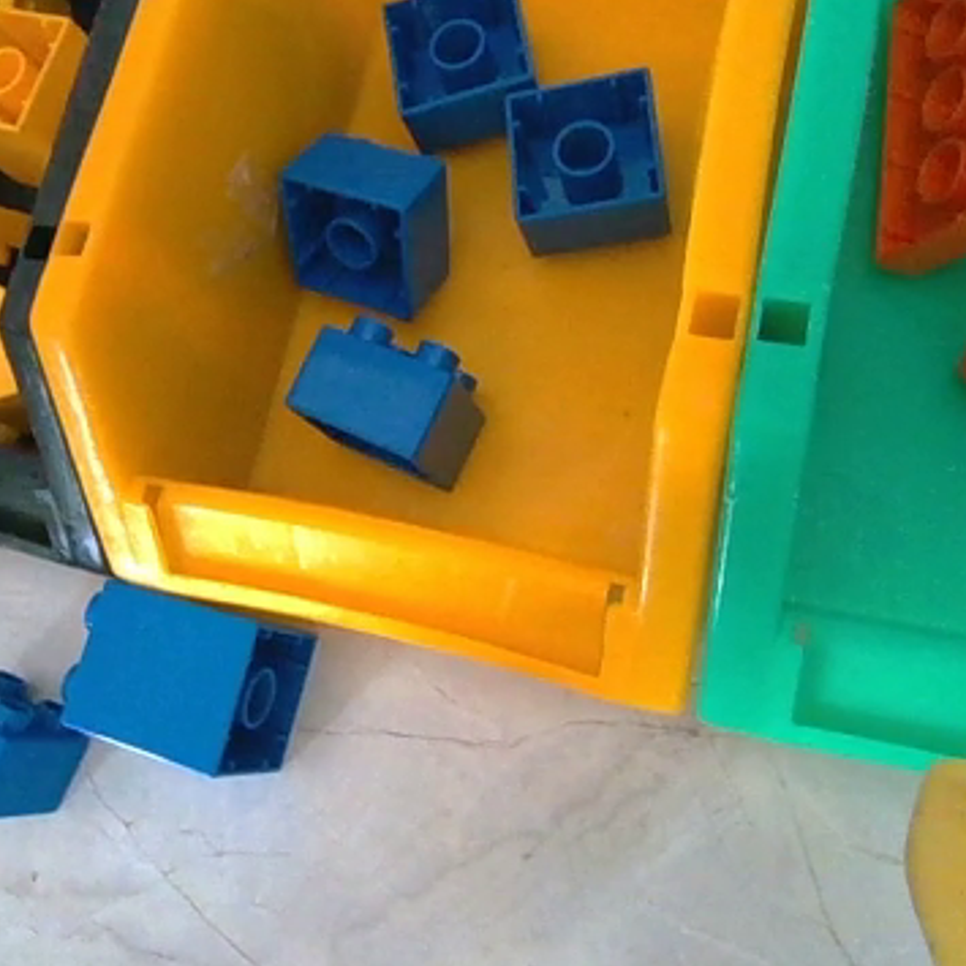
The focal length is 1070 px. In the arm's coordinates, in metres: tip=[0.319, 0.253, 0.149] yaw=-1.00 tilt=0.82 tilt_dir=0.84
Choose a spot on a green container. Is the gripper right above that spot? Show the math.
Green container: at (839, 553)
Where the gripper would land: (620, 798)
Error right in the image ≈ 0.047 m
Error up in the image ≈ 0.045 m
Image right, in the arm's axes = (cos(yaw), sin(yaw)) = (cos(-1.00), sin(-1.00)) = (0.540, -0.841)
Image up, in the arm's axes = (-sin(yaw), cos(yaw)) = (0.841, 0.540)
Move = error right × image right + error up × image up = 0.047 × (0.540, -0.841) + 0.045 × (0.841, 0.540) = (0.063, -0.015) m
Goal = tip + move = (0.319, 0.253) + (0.063, -0.015) = (0.382, 0.238) m
Length of the move = √(0.063² + (-0.015)²) = 0.065 m
Lined up (within 0.02 m)? 0.065 ≥ 0.02, so no
